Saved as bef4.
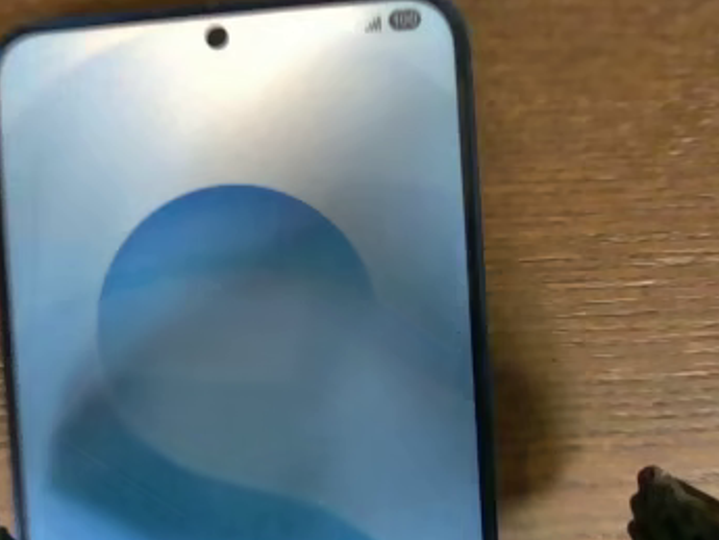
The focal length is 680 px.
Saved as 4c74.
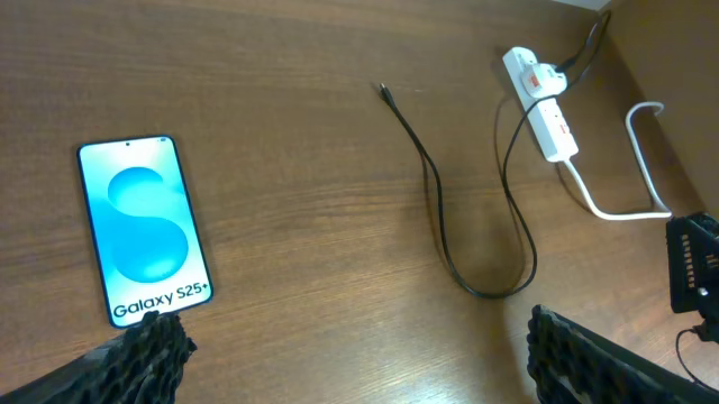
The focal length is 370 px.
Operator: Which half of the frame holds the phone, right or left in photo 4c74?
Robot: left
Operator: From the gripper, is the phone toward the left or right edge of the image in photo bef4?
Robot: left
